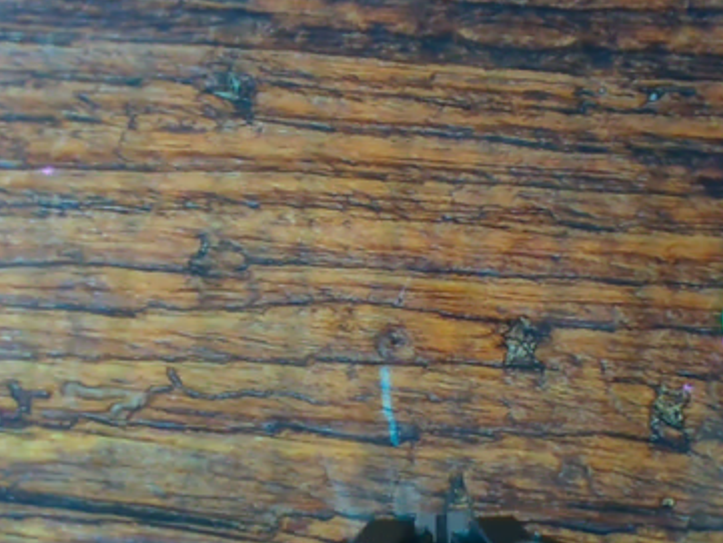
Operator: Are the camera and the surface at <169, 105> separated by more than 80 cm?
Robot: no
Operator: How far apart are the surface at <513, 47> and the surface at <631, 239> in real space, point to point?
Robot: 10.5 cm
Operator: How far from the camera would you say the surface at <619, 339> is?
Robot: 41.5 cm
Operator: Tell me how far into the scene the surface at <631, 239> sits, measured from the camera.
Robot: 41.2 cm
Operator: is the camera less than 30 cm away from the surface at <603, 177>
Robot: no
